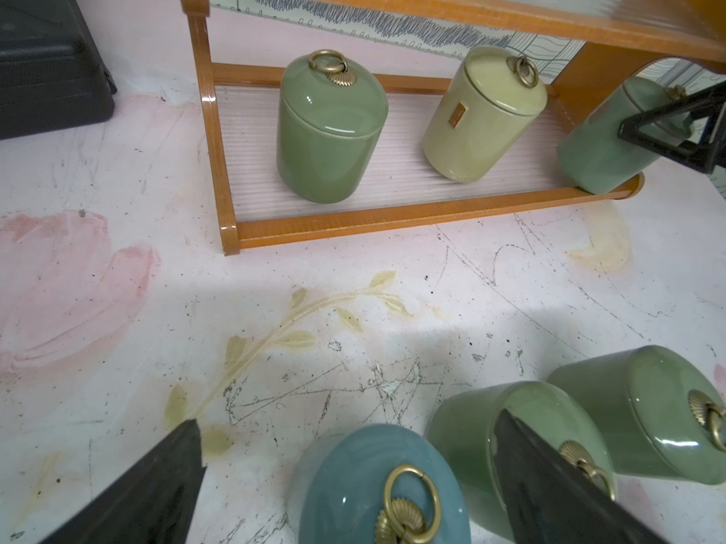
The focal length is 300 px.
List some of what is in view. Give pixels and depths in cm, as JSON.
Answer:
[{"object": "blue-grey canister", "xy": [374, 476], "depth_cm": 12.6}, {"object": "sage-green tea canister", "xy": [594, 145], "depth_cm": 33.2}]

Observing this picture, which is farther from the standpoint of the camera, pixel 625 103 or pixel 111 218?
pixel 625 103

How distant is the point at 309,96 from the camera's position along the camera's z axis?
188mm

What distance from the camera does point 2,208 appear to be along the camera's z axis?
199 millimetres

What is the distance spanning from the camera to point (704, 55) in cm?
26.7

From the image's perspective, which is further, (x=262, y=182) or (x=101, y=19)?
(x=101, y=19)

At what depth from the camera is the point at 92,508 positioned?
0.203 feet

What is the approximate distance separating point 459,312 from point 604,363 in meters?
0.10

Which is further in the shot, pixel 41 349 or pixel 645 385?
pixel 645 385

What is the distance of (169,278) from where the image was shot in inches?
8.42

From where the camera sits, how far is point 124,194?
22.7 centimetres

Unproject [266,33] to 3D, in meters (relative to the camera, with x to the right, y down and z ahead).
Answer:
(-0.116, -0.268, 0.354)

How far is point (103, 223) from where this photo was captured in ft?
0.70

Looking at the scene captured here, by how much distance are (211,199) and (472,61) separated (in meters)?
0.24

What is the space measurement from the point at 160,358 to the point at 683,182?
28.64 inches

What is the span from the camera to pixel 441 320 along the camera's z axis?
0.27 metres

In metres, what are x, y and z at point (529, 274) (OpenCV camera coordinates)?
(0.169, 0.002, 0.319)
